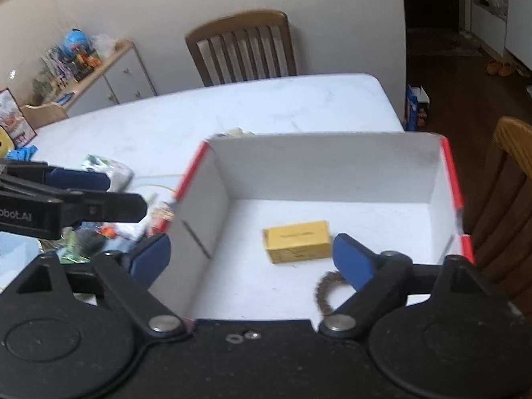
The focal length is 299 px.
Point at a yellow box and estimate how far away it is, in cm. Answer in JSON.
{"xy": [296, 241], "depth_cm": 31.0}
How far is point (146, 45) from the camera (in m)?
1.329
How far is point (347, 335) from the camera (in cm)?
5.3
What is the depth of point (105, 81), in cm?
112.7
